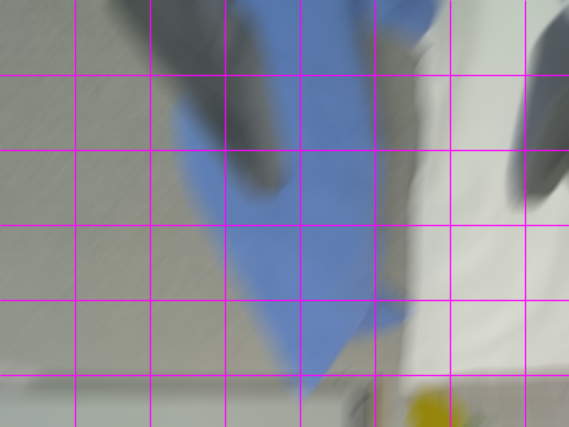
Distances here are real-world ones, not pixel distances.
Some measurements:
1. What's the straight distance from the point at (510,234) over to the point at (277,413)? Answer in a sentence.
The real-world distance between the point at (510,234) and the point at (277,413) is approximately 91.6 cm.
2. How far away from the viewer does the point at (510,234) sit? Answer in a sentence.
From the lens, the point at (510,234) is about 25.7 cm away.
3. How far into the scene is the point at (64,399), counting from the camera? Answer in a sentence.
The point at (64,399) lies at roughly 119.3 cm from the camera.
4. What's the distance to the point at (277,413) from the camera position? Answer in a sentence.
As far as I can tell, the point at (277,413) is 109.1 cm from the camera.
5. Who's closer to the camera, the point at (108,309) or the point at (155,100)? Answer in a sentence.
Weighing the point at (108,309) against the point at (155,100) for camera distance, the nearer is the point at (155,100).
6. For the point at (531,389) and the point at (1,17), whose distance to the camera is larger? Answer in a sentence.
Between the point at (531,389) and the point at (1,17), the greater distance from the camera belongs to the point at (531,389).
